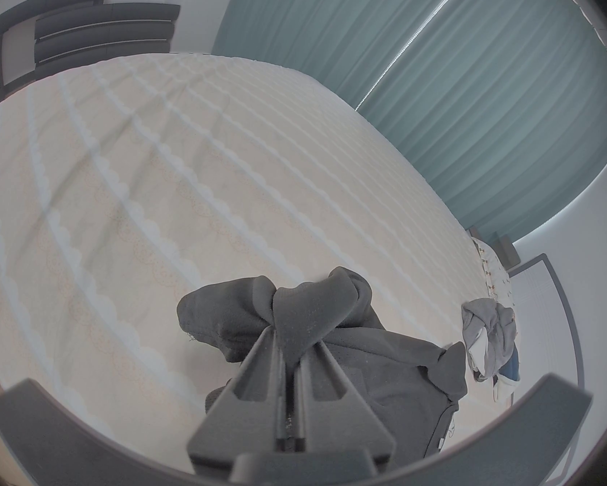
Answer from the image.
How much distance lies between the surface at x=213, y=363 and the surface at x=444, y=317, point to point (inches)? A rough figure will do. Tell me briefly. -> Best guess: 18in.
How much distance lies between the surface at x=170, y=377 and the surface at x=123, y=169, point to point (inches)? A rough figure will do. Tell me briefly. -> Best guess: 8in.
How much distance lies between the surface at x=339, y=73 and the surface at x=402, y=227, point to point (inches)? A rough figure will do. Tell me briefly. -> Best guess: 53in.
